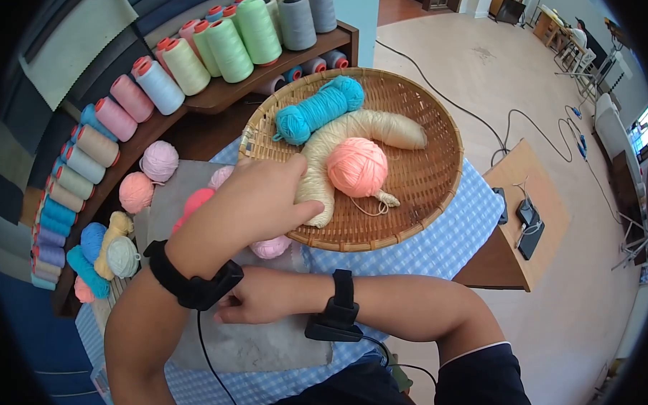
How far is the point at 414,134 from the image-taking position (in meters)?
0.308

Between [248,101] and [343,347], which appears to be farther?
[248,101]

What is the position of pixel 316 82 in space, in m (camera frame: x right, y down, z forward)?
(-0.014, -0.207, 0.342)

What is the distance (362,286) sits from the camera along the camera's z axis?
23.7 centimetres

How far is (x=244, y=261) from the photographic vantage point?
31.2 centimetres

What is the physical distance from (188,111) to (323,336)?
0.427m

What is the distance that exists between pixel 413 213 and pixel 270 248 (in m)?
0.196

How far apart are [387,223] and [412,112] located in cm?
19.5

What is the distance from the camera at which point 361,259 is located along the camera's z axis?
30.3cm

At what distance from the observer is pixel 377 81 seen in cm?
33.2

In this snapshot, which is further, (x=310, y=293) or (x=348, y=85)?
(x=348, y=85)

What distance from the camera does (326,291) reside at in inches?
9.01

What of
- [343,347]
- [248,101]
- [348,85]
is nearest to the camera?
[343,347]

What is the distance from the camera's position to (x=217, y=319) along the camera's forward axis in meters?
0.233

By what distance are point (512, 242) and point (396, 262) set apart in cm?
48.7

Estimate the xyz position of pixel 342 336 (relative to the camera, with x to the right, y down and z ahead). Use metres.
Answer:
(0.023, 0.170, 0.244)

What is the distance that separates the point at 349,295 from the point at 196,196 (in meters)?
0.230

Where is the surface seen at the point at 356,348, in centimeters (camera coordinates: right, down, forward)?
(4.5, 20.8, 26.4)

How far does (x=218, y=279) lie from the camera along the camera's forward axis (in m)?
0.197

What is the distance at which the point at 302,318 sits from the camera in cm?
27.6

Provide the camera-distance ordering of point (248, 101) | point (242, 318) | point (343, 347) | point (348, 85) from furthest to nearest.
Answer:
point (248, 101)
point (348, 85)
point (343, 347)
point (242, 318)

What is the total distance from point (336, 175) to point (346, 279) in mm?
129

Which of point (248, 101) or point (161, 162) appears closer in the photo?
point (161, 162)
